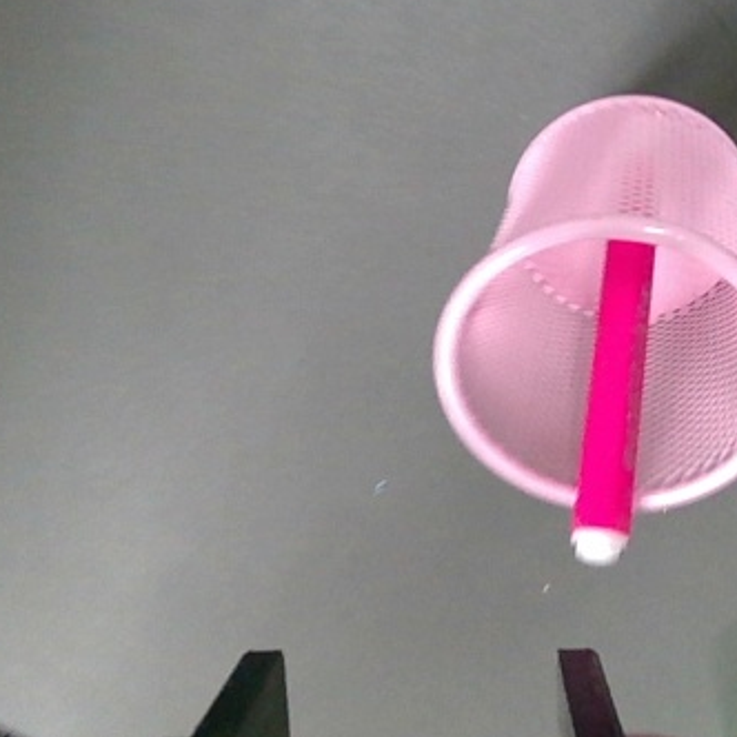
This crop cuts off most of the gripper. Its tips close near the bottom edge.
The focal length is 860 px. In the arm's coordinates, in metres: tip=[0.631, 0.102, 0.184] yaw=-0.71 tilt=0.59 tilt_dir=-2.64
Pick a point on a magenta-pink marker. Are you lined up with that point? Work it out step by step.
Magenta-pink marker: pixel (613, 400)
Going straight down, the gripper lands at: (538, 349)
Gap right in the picture: about 0.026 m
Gap up in the picture: about 0.009 m, after correcting for the viewing angle (in raw pixels, the point is below the landing spot)
Picture right, in the arm's axes = (cos(yaw), sin(yaw)) = (cos(-0.71), sin(-0.71)) = (0.758, -0.652)
Picture up, in the arm's axes = (-sin(yaw), cos(yaw)) = (0.652, 0.758)
Move = gap right * picture right + gap up * picture up = 0.026 * (0.758, -0.652) + 0.009 * (0.652, 0.758) = (0.026, -0.010) m
New position = tip + move = (0.631, 0.102) + (0.026, -0.010) = (0.657, 0.092) m
Length of the move = sqrt(0.026^2 + (-0.010)^2) = 0.028 m
Lined up (within 0.02 m)? 0.028 >= 0.02, so no
